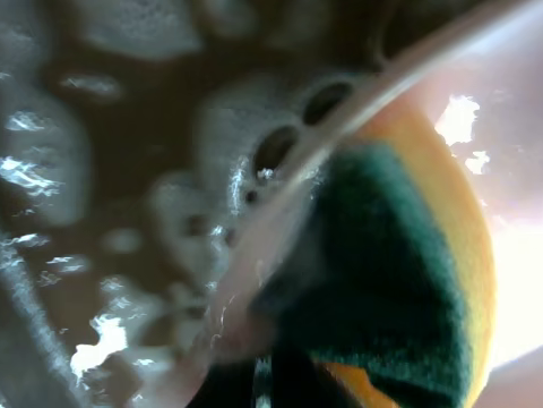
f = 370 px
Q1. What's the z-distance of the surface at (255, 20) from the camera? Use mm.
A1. Approximately 69 mm.

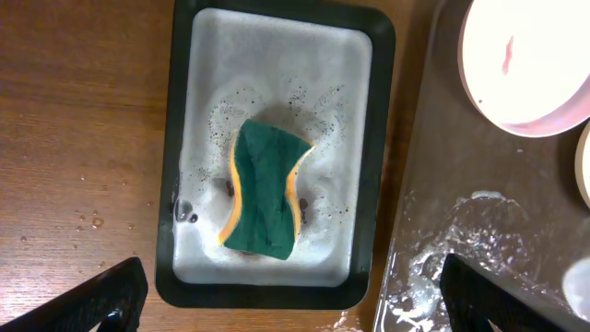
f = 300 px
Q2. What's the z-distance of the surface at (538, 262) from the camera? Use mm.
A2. Approximately 352 mm.

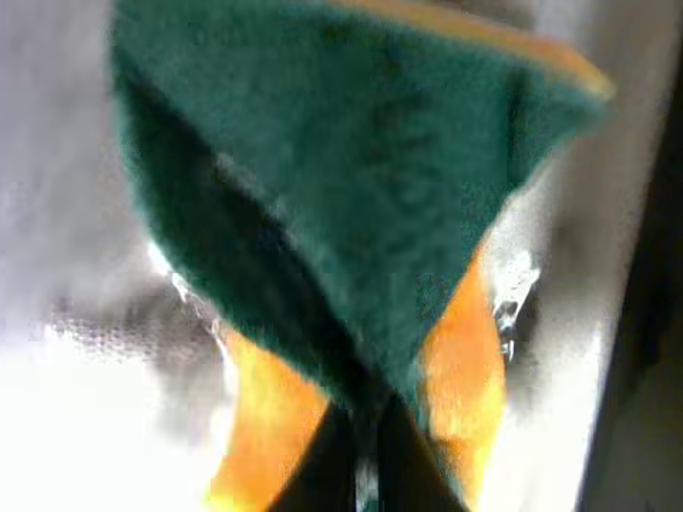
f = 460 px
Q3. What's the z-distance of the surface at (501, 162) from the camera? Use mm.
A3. Approximately 89 mm.

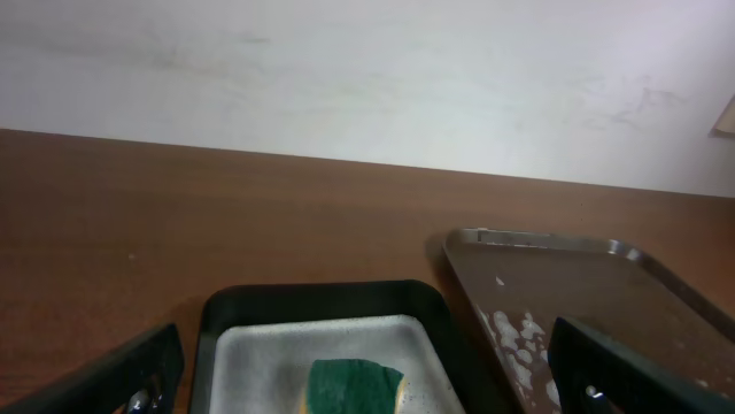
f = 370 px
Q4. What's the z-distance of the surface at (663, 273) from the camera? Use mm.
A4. Approximately 463 mm.

